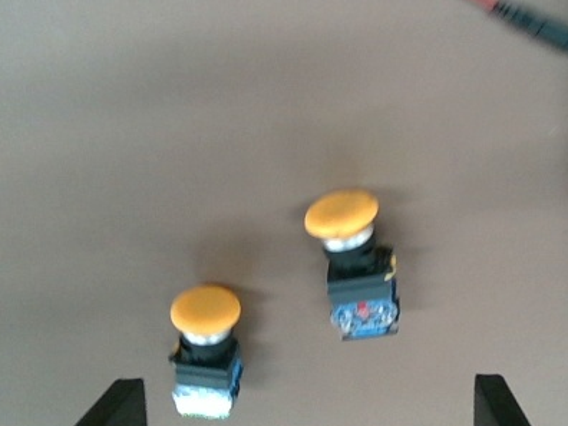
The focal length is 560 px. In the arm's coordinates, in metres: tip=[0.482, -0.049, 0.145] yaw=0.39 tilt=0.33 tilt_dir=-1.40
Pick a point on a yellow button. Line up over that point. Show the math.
Yellow button: pixel (342, 214)
Going straight down, the gripper lands at: (348, 182)
Error right in the picture ~ -0.002 m
Error up in the picture ~ -0.008 m
Picture right, in the arm's axes = (cos(yaw), sin(yaw)) = (cos(0.39), sin(0.39)) = (0.925, 0.380)
Picture up, in the arm's axes = (-sin(yaw), cos(yaw)) = (-0.380, 0.925)
Move = error right * picture right + error up * picture up = -0.002 * (0.925, 0.380) + (-0.008) * (-0.380, 0.925) = (0.001, -0.008) m
New position = tip + move = (0.482, -0.049) + (0.001, -0.008) = (0.483, -0.057) m
Length of the move = sqrt(0.001**2 + (-0.008)**2) = 0.008 m
Already lined up (within 0.02 m)? 0.008 < 0.02, so yes
